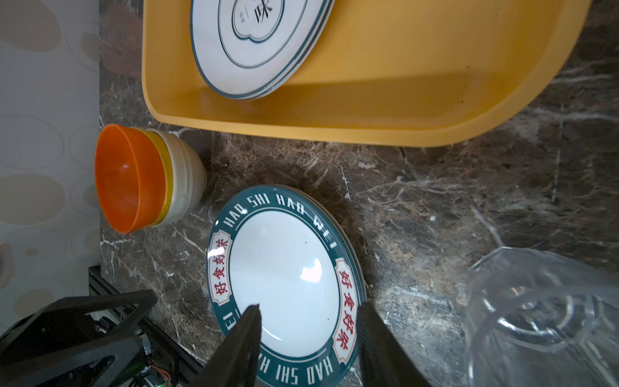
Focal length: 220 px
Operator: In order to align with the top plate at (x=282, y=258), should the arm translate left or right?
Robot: left
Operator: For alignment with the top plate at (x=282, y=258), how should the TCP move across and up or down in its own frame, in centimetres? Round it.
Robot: left by 3 centimetres, then down by 8 centimetres
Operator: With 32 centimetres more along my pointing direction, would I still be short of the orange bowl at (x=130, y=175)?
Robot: no
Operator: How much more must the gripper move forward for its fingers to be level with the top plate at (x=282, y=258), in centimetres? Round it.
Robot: around 12 centimetres
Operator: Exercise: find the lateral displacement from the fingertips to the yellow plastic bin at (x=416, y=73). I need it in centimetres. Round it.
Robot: right by 9 centimetres
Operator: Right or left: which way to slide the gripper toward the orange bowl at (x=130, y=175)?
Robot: left
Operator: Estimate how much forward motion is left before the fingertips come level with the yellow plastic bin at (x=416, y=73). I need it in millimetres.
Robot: around 133 millimetres
